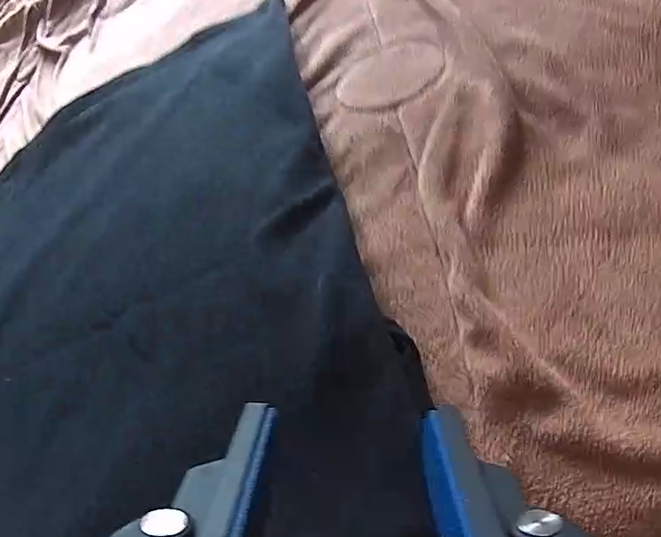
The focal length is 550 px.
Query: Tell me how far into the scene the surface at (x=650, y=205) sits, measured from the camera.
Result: Approx. 19.7 centimeters
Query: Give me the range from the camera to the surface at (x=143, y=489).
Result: Approx. 22.0 centimeters
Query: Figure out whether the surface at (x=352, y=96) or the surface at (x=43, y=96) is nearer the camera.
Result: The surface at (x=352, y=96)
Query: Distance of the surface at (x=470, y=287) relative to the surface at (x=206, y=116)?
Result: Approx. 19.5 centimeters
